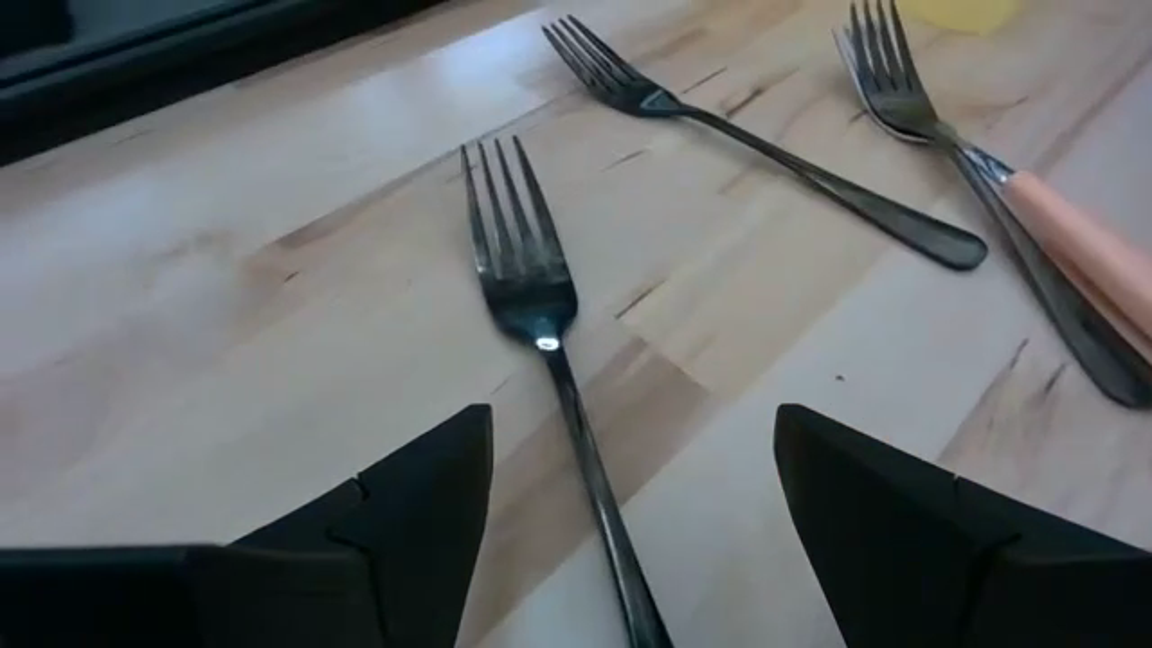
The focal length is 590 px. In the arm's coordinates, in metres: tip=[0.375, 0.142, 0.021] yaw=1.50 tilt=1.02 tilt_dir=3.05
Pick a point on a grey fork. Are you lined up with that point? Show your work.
Grey fork: pixel (522, 267)
Where the gripper would land if it went straight down: (623, 491)
Offset right in the image ≈ -0.027 m
Offset up in the image ≈ 0.066 m
Image right, in the arm's axes = (cos(yaw), sin(yaw)) = (cos(1.50), sin(1.50)) = (0.071, 0.997)
Image up, in the arm's axes = (-sin(yaw), cos(yaw)) = (-0.997, 0.071)
Move = offset right * image right + offset up * image up = -0.027 * (0.071, 0.997) + 0.066 * (-0.997, 0.071) = (-0.068, -0.022) m
New position = tip + move = (0.375, 0.142) + (-0.068, -0.022) = (0.307, 0.120) m
Distance to move = sqrt((-0.068)^2 + (-0.022)^2) = 0.071 m
Lined up (within 0.02 m)? 0.071 >= 0.02, so no
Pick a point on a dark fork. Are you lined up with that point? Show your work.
Dark fork: pixel (614, 81)
Where the gripper would land if it went straight down: (623, 491)
Offset right in the image ≈ 0.003 m
Offset up in the image ≈ 0.165 m
Image right, in the arm's axes = (cos(yaw), sin(yaw)) = (cos(1.50), sin(1.50)) = (0.071, 0.997)
Image up, in the arm's axes = (-sin(yaw), cos(yaw)) = (-0.997, 0.071)
Move = offset right * image right + offset up * image up = 0.003 * (0.071, 0.997) + 0.165 * (-0.997, 0.071) = (-0.164, 0.015) m
New position = tip + move = (0.375, 0.142) + (-0.164, 0.015) = (0.211, 0.157) m
Distance to move = sqrt((-0.164)^2 + 0.015^2) = 0.165 m
Lined up (within 0.02 m)? 0.165 >= 0.02, so no
